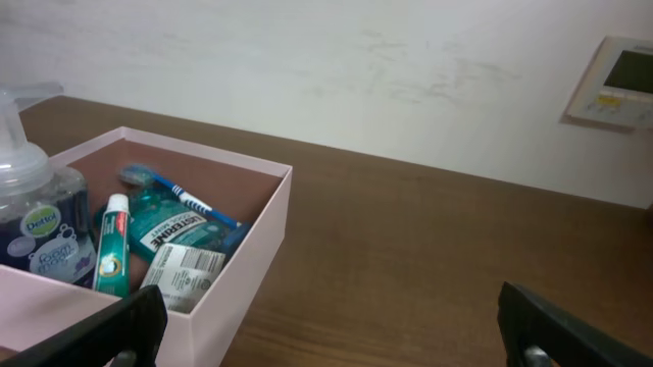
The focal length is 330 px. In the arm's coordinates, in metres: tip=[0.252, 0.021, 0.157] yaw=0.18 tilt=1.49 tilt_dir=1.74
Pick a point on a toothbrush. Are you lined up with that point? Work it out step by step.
Toothbrush: pixel (137, 173)
Spot straight below the gripper: below the image
Offset right in the image ≈ -0.187 m
Offset up in the image ≈ 0.248 m
Image right, in the arm's axes = (cos(yaw), sin(yaw)) = (cos(0.18), sin(0.18)) = (0.984, 0.179)
Image up, in the arm's axes = (-sin(yaw), cos(yaw)) = (-0.179, 0.984)
Move = offset right · image right + offset up · image up = -0.187 · (0.984, 0.179) + 0.248 · (-0.179, 0.984) = (-0.228, 0.211) m
New position = tip + move = (0.252, 0.021) + (-0.228, 0.211) = (0.024, 0.232) m
Length of the move = √((-0.228)² + 0.211²) = 0.311 m
Lined up (within 0.02 m)? 0.311 ≥ 0.02, so no
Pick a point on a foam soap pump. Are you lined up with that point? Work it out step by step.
Foam soap pump: pixel (46, 236)
Spot straight below the gripper: below the image
Offset right in the image ≈ -0.184 m
Offset up in the image ≈ 0.117 m
Image right, in the arm's axes = (cos(yaw), sin(yaw)) = (cos(0.18), sin(0.18)) = (0.984, 0.179)
Image up, in the arm's axes = (-sin(yaw), cos(yaw)) = (-0.179, 0.984)
Move = offset right · image right + offset up · image up = -0.184 · (0.984, 0.179) + 0.117 · (-0.179, 0.984) = (-0.202, 0.082) m
New position = tip + move = (0.252, 0.021) + (-0.202, 0.082) = (0.050, 0.103) m
Length of the move = √((-0.202)² + 0.082²) = 0.218 m
Lined up (within 0.02 m)? 0.218 ≥ 0.02, so no
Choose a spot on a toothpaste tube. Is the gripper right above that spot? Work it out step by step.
Toothpaste tube: pixel (112, 266)
Spot straight below the gripper: below the image
Offset right in the image ≈ -0.154 m
Offset up in the image ≈ 0.134 m
Image right, in the arm's axes = (cos(yaw), sin(yaw)) = (cos(0.18), sin(0.18)) = (0.984, 0.179)
Image up, in the arm's axes = (-sin(yaw), cos(yaw)) = (-0.179, 0.984)
Move = offset right · image right + offset up · image up = -0.154 · (0.984, 0.179) + 0.134 · (-0.179, 0.984) = (-0.176, 0.104) m
New position = tip + move = (0.252, 0.021) + (-0.176, 0.104) = (0.076, 0.125) m
Length of the move = √((-0.176)² + 0.104²) = 0.204 m
Lined up (within 0.02 m)? 0.204 ≥ 0.02, so no
